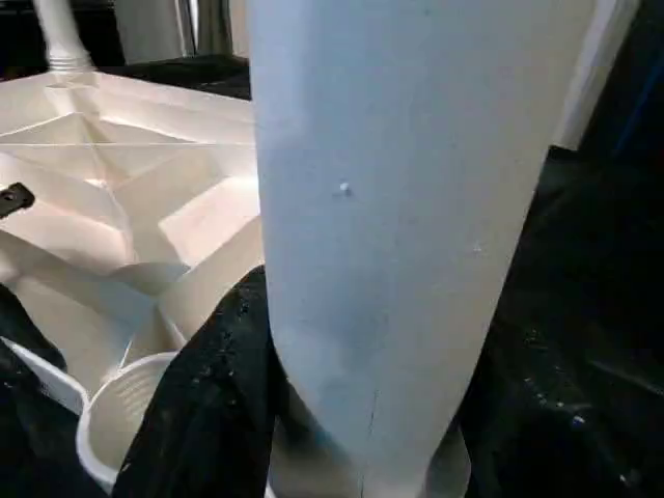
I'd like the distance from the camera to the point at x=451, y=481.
Roughly 7.8 cm.
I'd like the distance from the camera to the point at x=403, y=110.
Roughly 4.5 cm.
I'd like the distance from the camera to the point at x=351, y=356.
Roughly 6.1 cm.
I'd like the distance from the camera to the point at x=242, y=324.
Roughly 6.9 cm.
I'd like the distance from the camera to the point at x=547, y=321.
Roughly 24.7 cm.
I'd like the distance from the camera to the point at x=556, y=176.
Roughly 44.2 cm.
